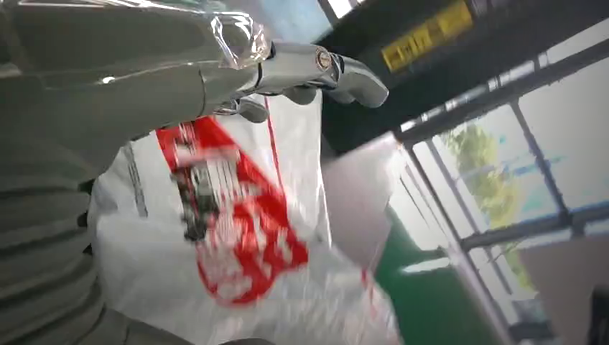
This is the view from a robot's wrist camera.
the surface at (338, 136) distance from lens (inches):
16
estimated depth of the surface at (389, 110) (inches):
15
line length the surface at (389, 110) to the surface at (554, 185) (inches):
86
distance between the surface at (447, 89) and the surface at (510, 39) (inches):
3
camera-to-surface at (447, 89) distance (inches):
13
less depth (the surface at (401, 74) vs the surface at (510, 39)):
surface at (510, 39)
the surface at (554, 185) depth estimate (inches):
77
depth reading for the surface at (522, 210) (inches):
82
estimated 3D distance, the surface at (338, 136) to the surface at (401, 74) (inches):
4
